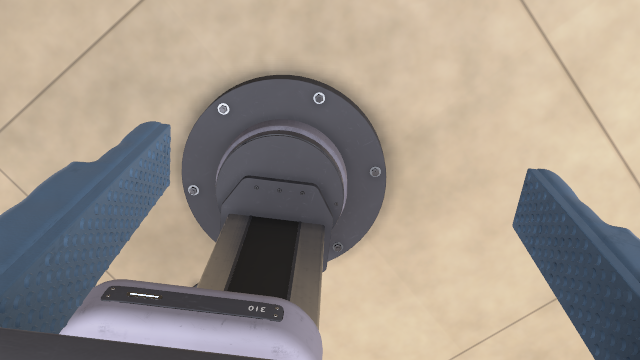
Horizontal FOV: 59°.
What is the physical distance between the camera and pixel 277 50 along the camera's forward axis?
1254 mm

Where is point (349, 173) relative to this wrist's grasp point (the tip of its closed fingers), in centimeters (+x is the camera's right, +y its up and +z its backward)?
(5.9, 1.4, -110.0)

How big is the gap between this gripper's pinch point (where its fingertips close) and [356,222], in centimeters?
115.4

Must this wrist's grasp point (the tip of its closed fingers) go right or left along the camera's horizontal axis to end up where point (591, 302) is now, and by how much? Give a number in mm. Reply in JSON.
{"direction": "right", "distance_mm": 61}

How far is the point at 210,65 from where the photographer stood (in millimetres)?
1272

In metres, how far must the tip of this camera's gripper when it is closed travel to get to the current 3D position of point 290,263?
0.879

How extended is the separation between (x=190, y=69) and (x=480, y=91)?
0.656 m

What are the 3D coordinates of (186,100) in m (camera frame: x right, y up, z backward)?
(-0.308, 0.184, -1.304)

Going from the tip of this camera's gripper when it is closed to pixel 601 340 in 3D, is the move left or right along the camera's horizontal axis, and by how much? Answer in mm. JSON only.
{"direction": "right", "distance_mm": 60}

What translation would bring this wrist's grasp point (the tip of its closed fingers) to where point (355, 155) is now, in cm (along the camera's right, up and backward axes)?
(7.2, 5.5, -108.3)

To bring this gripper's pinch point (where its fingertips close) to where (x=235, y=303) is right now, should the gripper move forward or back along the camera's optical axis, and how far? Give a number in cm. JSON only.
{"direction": "forward", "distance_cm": 37.9}

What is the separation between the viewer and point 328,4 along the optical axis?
3.983 ft

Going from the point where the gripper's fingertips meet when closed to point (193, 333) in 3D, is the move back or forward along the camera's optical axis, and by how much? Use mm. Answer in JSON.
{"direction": "forward", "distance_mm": 343}

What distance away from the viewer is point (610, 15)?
1.202 metres

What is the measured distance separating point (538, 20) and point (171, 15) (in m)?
0.793

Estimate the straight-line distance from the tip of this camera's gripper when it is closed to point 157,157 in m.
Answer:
0.067

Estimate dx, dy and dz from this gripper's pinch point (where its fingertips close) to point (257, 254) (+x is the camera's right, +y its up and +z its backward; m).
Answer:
(-0.130, -0.145, -0.878)

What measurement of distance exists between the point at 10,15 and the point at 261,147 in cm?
63.4

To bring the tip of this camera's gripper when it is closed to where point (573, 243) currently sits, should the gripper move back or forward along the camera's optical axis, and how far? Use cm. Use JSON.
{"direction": "back", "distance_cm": 4.8}

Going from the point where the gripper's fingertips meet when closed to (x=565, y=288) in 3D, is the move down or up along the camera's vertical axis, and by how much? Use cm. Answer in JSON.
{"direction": "down", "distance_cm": 3.3}
